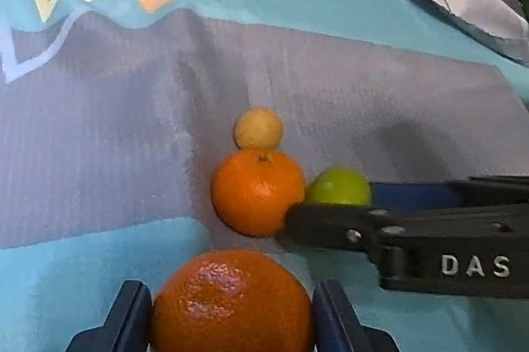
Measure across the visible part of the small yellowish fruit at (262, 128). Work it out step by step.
Actual span ≈ 2.7 cm
Edges: (233, 128), (283, 128)
Span in pixels = 283 - 233 = 50 px
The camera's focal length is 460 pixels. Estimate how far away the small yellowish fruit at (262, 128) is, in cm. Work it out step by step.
Depth = focal length × actual span / span in pixels = 460 × 2.7 / 50 = 24.8 cm
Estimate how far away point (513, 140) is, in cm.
30.6
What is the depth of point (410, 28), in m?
0.444
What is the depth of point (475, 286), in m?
0.119
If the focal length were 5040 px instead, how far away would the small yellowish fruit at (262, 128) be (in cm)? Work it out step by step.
Depth = focal length × actual span / span in pixels = 5040 × 2.7 / 50 = 272.2 cm
